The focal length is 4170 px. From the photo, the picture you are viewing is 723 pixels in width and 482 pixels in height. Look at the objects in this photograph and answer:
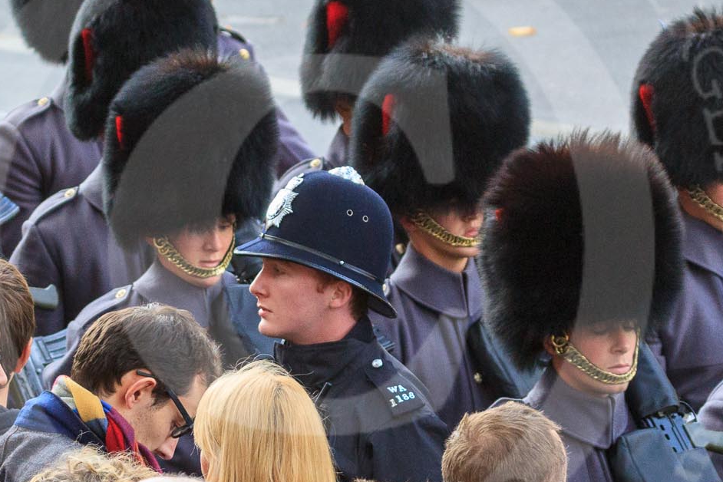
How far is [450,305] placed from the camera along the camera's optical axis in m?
9.12

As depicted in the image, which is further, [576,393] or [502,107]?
[502,107]

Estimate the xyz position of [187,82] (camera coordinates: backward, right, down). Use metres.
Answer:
(-9.74, -0.41, -0.37)

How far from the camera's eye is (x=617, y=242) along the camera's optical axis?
8541 millimetres

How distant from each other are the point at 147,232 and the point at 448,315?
823mm

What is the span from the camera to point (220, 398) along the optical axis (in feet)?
21.8

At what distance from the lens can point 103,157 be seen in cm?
1005

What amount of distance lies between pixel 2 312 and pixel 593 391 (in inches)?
45.9

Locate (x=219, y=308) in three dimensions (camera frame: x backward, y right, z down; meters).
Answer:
(-9.16, -0.31, 0.15)

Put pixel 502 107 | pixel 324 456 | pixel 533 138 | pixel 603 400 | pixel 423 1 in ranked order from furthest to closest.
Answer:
pixel 533 138
pixel 423 1
pixel 502 107
pixel 603 400
pixel 324 456

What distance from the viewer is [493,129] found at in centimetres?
1012

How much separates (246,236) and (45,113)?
5.43ft

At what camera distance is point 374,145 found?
1017cm

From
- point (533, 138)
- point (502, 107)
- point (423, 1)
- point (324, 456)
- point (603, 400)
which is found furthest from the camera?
point (533, 138)

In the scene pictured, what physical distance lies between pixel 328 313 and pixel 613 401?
1.90 ft

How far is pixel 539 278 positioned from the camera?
8.45 m

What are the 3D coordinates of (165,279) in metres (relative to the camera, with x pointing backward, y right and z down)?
(-9.10, -0.43, 0.08)

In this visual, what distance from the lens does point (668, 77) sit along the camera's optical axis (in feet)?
35.1

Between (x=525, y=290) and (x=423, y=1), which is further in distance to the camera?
(x=423, y=1)

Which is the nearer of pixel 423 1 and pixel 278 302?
pixel 278 302

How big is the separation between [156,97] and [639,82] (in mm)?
1638

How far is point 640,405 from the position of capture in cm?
812

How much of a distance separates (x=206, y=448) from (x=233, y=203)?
10.2 feet
